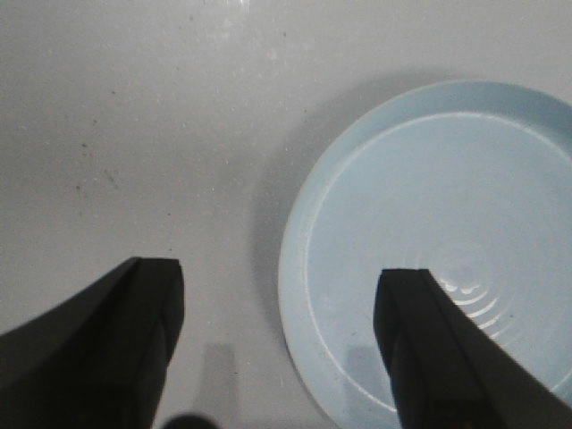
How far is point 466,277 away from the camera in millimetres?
225

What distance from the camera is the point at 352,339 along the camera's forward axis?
8.76 inches

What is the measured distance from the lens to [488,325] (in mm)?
225

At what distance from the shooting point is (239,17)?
0.732 ft

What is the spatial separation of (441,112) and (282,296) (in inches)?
4.86

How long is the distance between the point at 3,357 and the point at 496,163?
22.2 cm

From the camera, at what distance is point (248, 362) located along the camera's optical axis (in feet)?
0.723

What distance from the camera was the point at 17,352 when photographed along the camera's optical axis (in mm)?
72

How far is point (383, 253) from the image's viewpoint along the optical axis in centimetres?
22.3

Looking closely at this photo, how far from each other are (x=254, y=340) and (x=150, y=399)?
14.4 centimetres

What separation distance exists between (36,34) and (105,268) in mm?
121

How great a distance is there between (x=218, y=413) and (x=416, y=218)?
0.139m

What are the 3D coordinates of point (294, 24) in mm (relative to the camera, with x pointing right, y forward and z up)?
(4, 224, 87)

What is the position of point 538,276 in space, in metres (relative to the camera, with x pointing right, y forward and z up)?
(0.129, 0.226, -0.042)

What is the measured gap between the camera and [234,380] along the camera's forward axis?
0.220m

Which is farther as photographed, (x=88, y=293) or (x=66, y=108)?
(x=66, y=108)

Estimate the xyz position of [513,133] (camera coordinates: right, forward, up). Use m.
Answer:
(0.116, 0.227, 0.031)

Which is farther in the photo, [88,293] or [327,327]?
[327,327]

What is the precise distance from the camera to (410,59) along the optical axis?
0.226m

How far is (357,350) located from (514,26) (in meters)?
0.185
